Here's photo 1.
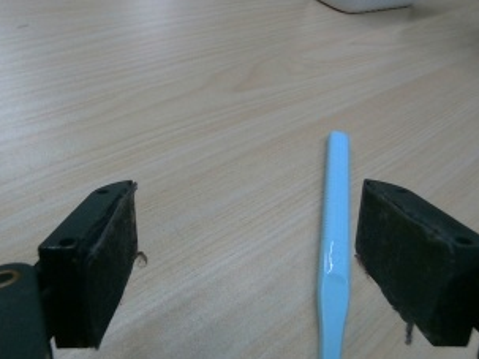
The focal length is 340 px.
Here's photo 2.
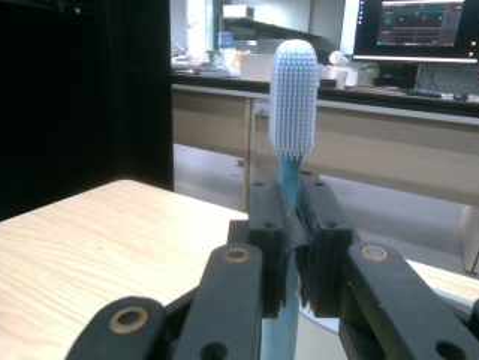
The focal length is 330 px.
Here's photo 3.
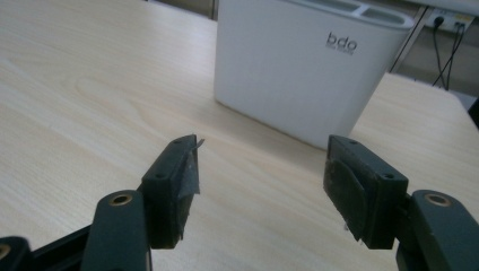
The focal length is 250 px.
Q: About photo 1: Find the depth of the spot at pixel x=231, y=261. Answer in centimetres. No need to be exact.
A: 14cm
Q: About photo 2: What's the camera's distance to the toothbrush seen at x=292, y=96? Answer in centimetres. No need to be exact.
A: 9cm
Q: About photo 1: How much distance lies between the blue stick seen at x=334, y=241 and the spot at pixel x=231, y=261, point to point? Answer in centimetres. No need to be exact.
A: 5cm
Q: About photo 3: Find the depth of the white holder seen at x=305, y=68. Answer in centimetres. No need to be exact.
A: 20cm
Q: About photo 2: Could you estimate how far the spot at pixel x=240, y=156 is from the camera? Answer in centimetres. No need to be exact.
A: 182cm
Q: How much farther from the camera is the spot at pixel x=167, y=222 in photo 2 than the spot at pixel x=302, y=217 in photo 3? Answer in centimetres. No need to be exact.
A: 35cm
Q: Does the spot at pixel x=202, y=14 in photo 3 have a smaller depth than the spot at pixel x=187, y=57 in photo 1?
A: nope
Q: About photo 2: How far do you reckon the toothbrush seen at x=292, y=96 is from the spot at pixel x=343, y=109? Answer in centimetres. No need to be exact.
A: 148cm
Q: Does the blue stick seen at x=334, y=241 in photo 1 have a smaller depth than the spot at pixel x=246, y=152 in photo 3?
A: yep
